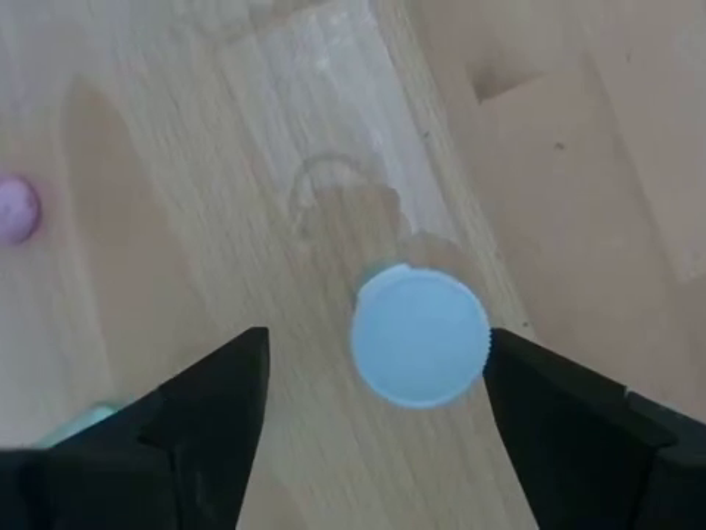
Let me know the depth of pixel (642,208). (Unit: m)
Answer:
0.20 metres
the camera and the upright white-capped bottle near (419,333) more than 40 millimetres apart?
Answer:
yes
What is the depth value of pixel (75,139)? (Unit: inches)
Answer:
6 inches
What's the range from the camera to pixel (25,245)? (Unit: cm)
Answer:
15 centimetres
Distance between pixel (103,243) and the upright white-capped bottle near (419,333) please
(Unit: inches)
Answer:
5 inches
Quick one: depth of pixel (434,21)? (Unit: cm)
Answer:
19 centimetres
